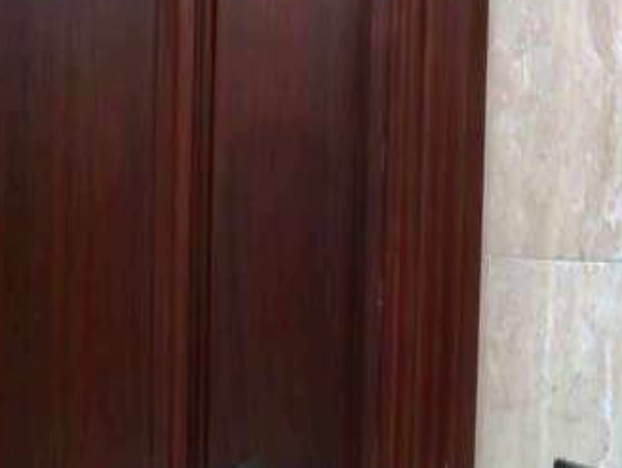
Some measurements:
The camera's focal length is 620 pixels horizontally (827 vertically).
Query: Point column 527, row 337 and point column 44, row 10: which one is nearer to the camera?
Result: point column 527, row 337
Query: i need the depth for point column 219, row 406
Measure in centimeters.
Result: about 51.6 centimeters
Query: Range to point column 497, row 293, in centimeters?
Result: about 41.7 centimeters
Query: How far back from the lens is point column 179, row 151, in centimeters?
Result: about 51.7 centimeters
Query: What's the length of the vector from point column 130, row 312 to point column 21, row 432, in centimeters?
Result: about 11.2 centimeters
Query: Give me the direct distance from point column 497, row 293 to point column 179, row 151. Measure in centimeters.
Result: about 26.6 centimeters
